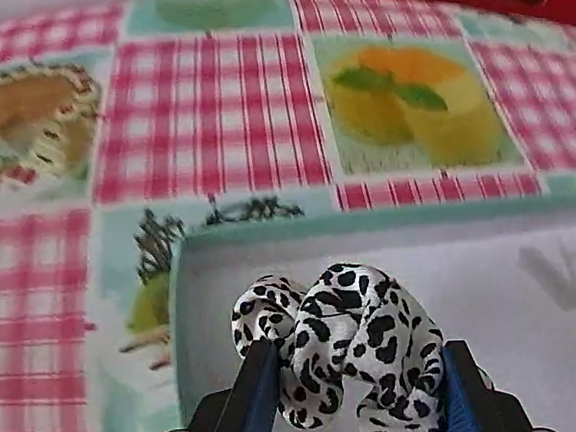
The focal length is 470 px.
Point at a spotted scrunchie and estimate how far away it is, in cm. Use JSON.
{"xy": [354, 324], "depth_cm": 11.0}
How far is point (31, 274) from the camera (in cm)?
18.2
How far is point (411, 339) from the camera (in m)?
0.111
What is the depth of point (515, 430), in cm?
7.7
